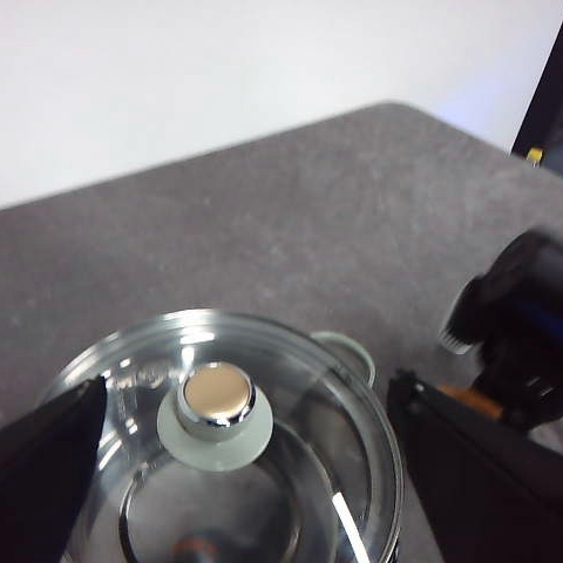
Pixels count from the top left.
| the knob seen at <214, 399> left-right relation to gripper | left |
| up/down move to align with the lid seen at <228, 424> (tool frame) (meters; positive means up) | -0.107 |
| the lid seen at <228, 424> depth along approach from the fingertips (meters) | 0.137 |
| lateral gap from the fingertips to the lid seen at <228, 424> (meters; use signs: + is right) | -0.012 |
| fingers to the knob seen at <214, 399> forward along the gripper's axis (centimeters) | 15.0 |
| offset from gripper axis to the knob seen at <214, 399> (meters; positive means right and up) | -0.020, -0.100 |
